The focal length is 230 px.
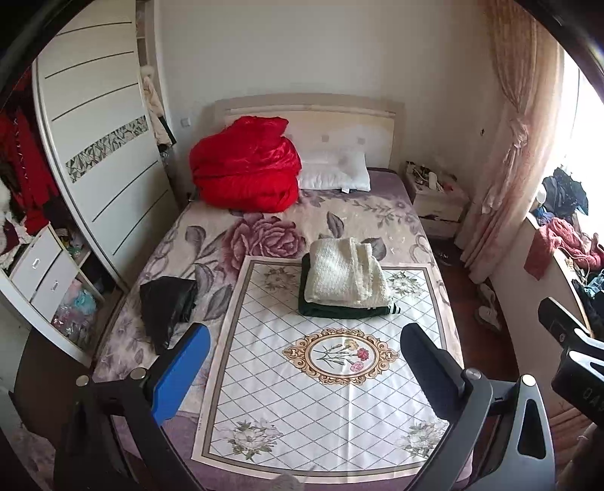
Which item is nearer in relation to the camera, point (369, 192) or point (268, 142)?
point (268, 142)

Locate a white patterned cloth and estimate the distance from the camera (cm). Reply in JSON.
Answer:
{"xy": [324, 381], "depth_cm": 65.4}

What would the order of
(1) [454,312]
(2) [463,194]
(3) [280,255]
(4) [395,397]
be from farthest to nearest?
(2) [463,194]
(1) [454,312]
(3) [280,255]
(4) [395,397]

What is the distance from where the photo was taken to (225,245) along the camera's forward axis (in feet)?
3.589

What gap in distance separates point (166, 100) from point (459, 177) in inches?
102.23

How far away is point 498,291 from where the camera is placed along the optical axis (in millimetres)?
1240

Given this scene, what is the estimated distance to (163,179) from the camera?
161.8 centimetres

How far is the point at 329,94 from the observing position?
4.313 ft

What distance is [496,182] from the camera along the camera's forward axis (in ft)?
3.276

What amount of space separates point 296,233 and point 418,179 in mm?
1102

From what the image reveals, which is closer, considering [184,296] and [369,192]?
[184,296]

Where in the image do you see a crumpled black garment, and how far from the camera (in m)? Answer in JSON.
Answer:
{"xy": [166, 301], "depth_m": 0.784}

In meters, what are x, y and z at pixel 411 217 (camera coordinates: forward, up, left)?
(1.241, 0.227, -0.624)

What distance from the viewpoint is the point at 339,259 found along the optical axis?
0.829 meters

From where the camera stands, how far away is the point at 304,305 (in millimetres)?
804

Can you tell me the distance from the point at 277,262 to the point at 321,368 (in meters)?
0.504

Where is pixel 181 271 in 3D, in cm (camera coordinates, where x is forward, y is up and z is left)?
(97.1, -7.1, 57.7)

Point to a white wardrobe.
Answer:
(98, 151)

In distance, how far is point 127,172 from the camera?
120.8cm

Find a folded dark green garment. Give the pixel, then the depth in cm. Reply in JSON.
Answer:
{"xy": [332, 310], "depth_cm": 79.6}

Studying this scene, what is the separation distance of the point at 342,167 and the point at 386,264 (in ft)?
2.640

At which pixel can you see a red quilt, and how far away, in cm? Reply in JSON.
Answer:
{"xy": [245, 166], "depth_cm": 111.2}

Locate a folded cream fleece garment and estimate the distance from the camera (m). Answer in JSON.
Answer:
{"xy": [347, 274], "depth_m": 0.787}
